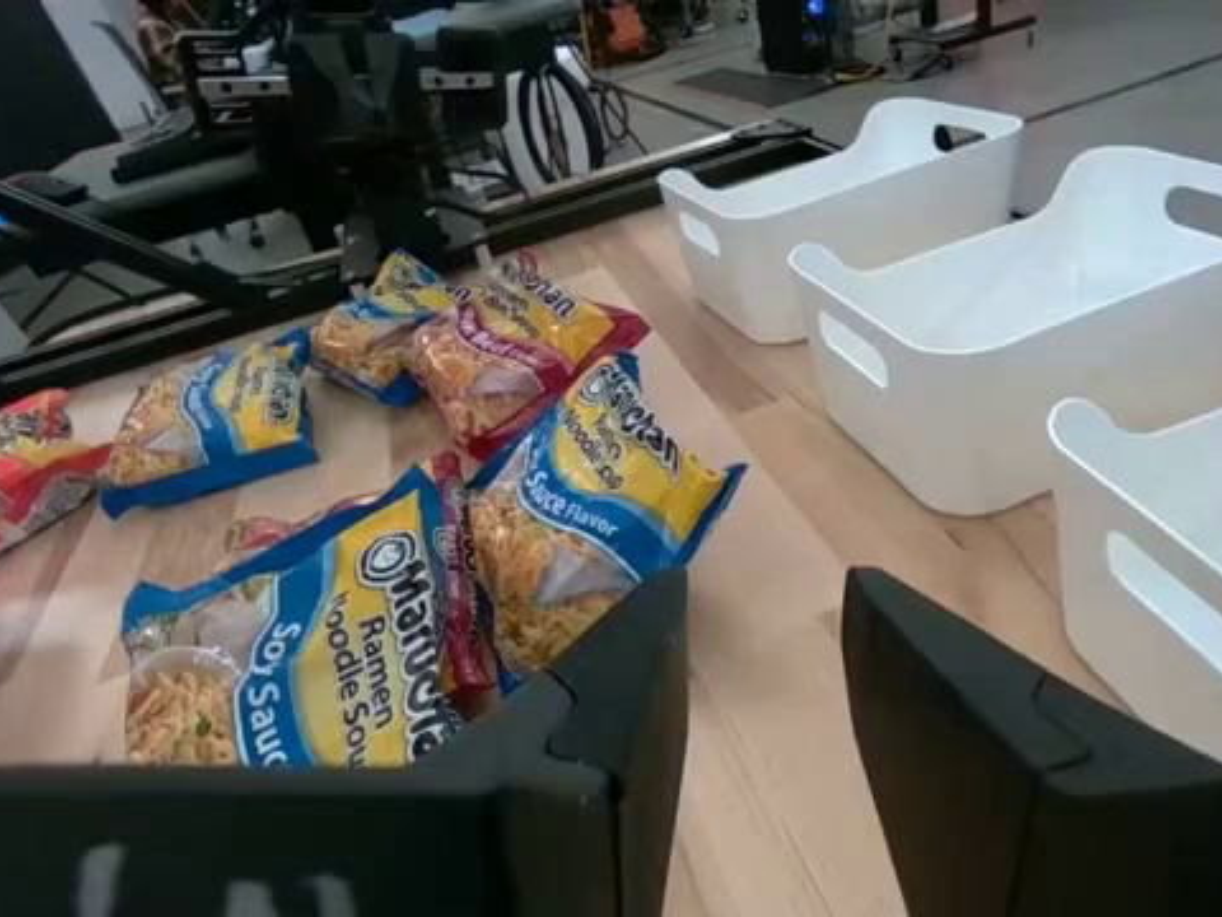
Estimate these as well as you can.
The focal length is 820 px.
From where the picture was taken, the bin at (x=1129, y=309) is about 11.7 inches away.
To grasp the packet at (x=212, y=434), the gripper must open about 4.3 inches.
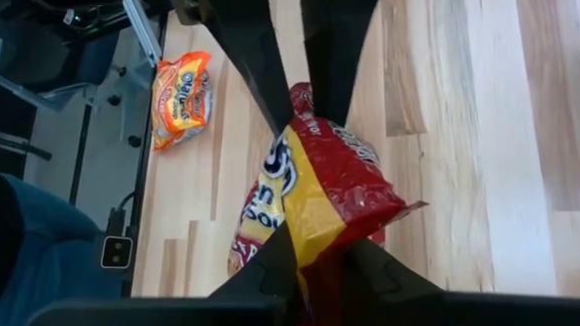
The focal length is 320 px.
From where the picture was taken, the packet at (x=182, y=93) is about 17.7 inches away.
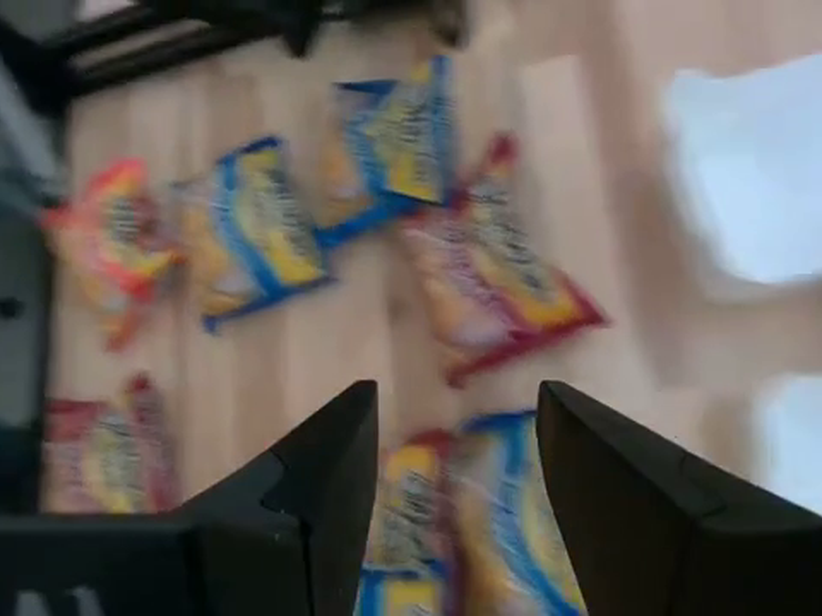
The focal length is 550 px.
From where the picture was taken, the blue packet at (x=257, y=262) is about 17.1 inches away.
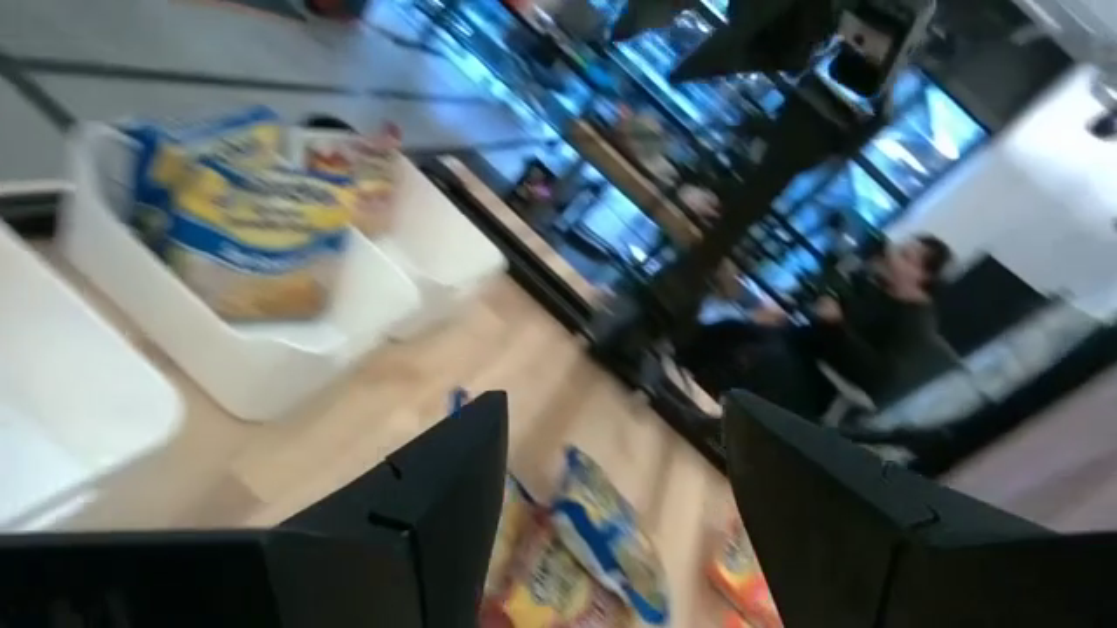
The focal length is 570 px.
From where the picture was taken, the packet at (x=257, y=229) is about 14.7 inches away.
